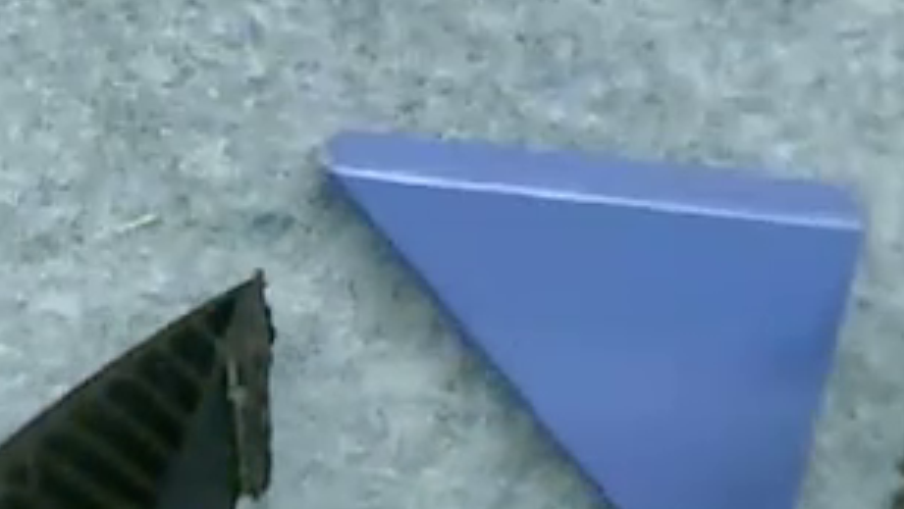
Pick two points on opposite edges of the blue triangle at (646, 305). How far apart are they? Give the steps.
Actual span ≈ 3.1 cm
Opposite edges: (530, 405), (794, 179)
Apparent span = √((794 − 530)² + (405 − 179)²) = 348 px
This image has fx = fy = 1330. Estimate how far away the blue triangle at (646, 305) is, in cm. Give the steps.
Depth = focal length × actual span / apparent span = 1330 × 3.1 / 348 = 11.8 cm
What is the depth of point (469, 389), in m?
0.129
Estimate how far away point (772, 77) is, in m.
0.118
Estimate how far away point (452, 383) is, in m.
0.128
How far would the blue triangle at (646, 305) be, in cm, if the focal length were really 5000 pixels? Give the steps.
Depth = focal length × actual span / apparent span = 5000 × 3.1 / 348 = 44.5 cm
